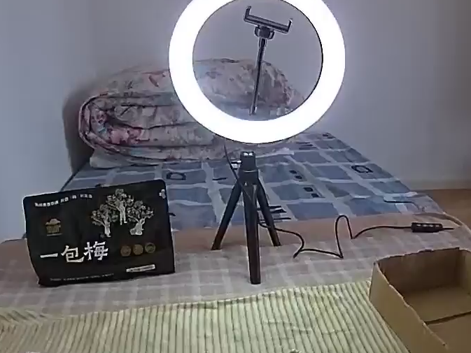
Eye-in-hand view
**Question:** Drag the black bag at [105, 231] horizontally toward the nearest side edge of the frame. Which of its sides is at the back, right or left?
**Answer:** Right

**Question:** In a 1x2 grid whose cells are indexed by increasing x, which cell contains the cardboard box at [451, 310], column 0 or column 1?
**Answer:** Column 1

